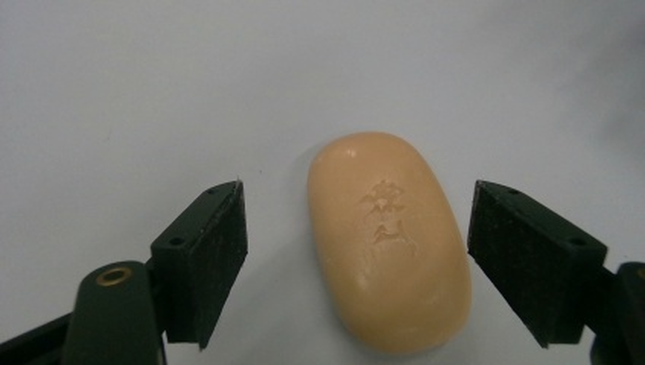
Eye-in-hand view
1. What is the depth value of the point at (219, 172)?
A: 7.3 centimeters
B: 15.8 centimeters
B
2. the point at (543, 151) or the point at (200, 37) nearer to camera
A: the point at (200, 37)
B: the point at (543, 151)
B
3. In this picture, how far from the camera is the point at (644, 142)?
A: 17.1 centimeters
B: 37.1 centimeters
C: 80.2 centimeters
A
